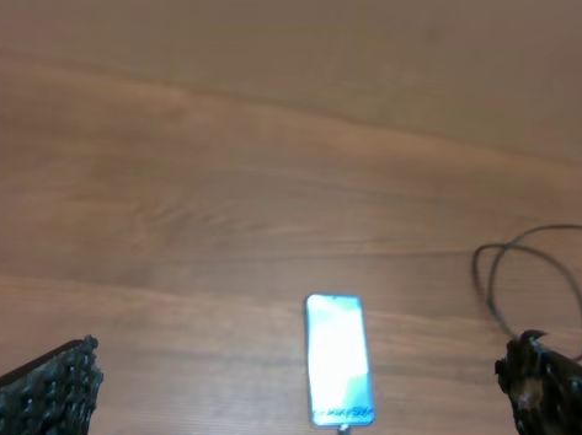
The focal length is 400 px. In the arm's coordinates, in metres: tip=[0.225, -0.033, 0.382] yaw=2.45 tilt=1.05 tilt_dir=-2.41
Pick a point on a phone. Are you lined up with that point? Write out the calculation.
Phone: at (338, 364)
Spot straight below the gripper: below the picture
Error right in the picture ≈ 0.166 m
Error up in the picture ≈ 0.097 m
Picture right, in the arm's axes = (cos(yaw), sin(yaw)) = (cos(2.45), sin(2.45)) = (-0.770, 0.638)
Picture up, in the arm's axes = (-sin(yaw), cos(yaw)) = (-0.638, -0.770)
Move = error right × picture right + error up × picture up = 0.166 × (-0.770, 0.638) + 0.097 × (-0.638, -0.770) = (-0.190, 0.031) m
New position = tip + move = (0.225, -0.033) + (-0.190, 0.031) = (0.035, -0.002) m
Length of the move = √((-0.190)² + 0.031²) = 0.193 m
Lined up (within 0.02 m)? 0.193 ≥ 0.02, so no
